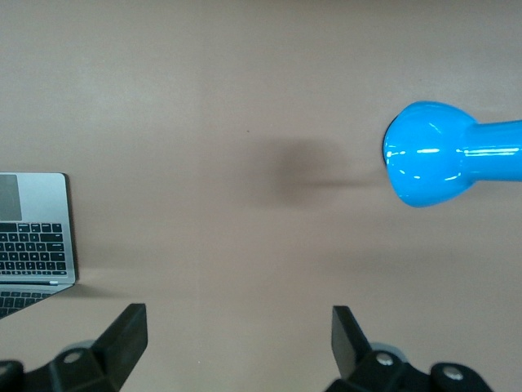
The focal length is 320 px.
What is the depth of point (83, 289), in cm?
60.4
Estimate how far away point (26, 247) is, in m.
0.580
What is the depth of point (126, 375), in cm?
12.5
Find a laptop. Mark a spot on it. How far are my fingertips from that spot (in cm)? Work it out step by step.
Where the fingertips would meet: pixel (242, 312), depth ≈ 16.4 cm
Laptop: pixel (37, 249), depth ≈ 58.1 cm
Forward = object depth - fingertip depth = 58.1 - 16.4 = 41.7 cm
Right of the fingertips ≈ -40.9 cm
Down from the fingertips ≈ 3.7 cm
Straight-line distance = √(forward² + right² + down²) = √(41.7² + (-40.9)² + 3.7²) = 58.5 cm
